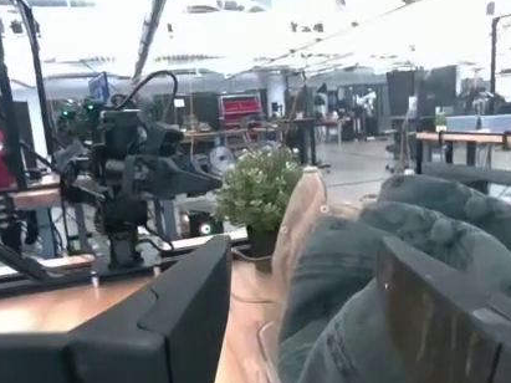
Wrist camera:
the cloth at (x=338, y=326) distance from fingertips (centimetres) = 10.8
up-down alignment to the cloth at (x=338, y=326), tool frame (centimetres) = down 7.7
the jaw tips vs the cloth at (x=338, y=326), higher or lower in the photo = higher
